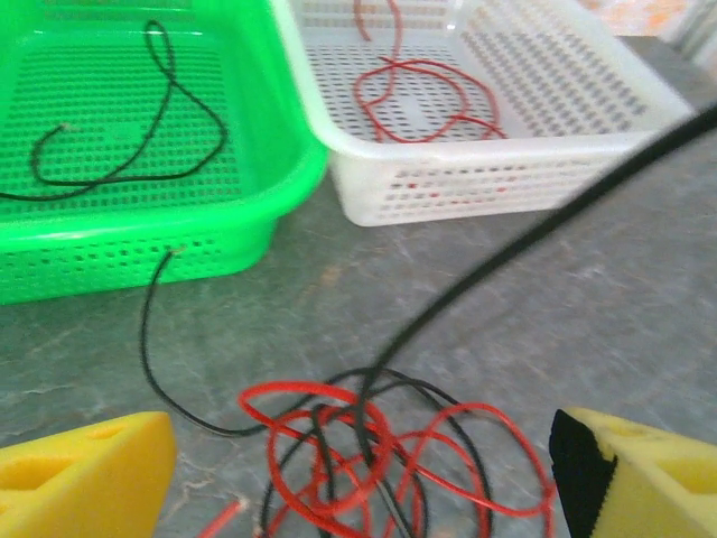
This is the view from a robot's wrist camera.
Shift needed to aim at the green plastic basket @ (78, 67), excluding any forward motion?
Left 25.4cm, up 6.5cm.
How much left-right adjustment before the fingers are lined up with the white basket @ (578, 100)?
Right 18.4cm.
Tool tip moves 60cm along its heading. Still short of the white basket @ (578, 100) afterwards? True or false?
False.
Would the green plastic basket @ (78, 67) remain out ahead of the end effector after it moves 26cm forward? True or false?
True.
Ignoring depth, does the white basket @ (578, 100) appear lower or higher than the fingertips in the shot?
Higher.
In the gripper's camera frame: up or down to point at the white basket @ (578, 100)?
Up.
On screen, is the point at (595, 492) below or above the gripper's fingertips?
Below.
